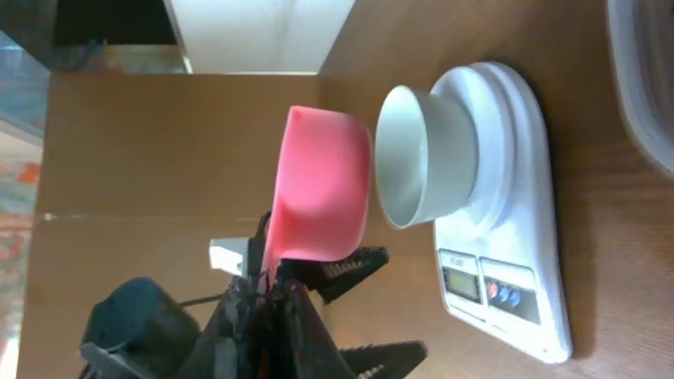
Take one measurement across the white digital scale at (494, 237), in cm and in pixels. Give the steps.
True span ≈ 21.7 cm
Opposite edges: (476, 63), (509, 344)
Span in pixels = √((509 - 476)² + (344 - 63)²) = 283 px
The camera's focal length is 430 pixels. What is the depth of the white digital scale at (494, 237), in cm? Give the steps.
Distance from the camera = focal length · true span / span in pixels = 430 · 21.7 / 283 = 33.0 cm
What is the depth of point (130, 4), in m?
1.187
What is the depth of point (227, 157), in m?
1.181
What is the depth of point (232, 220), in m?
1.153
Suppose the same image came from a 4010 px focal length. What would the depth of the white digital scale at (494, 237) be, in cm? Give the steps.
Distance from the camera = focal length · true span / span in pixels = 4010 · 21.7 / 283 = 307.5 cm
